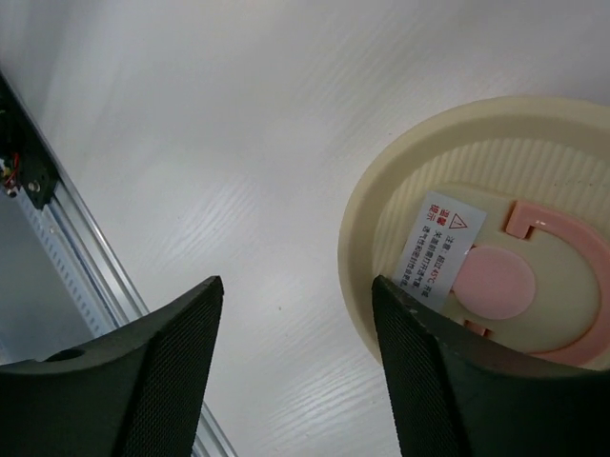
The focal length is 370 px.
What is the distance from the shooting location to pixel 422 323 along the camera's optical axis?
0.096 metres

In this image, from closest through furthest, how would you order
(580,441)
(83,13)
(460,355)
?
(580,441)
(460,355)
(83,13)

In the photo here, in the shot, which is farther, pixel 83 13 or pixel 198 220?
pixel 83 13

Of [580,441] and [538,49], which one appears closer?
[580,441]

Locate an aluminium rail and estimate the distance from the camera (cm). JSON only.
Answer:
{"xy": [57, 238], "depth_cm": 44.7}

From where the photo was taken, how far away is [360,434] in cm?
25.4

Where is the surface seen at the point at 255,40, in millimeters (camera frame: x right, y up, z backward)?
(-30, 118, -228)

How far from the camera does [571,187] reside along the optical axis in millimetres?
107

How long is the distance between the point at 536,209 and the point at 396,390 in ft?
0.225

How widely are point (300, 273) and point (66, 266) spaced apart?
1.154 ft

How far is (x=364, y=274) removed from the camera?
145 mm

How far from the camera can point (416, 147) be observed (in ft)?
0.408

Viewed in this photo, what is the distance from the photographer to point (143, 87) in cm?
29.8

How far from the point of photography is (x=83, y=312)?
0.456m

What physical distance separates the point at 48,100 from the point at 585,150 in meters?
0.465

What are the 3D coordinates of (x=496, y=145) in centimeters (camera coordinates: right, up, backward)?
(5.9, 2.7, -11.5)

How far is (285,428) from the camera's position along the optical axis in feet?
0.976

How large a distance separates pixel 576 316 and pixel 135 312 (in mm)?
384
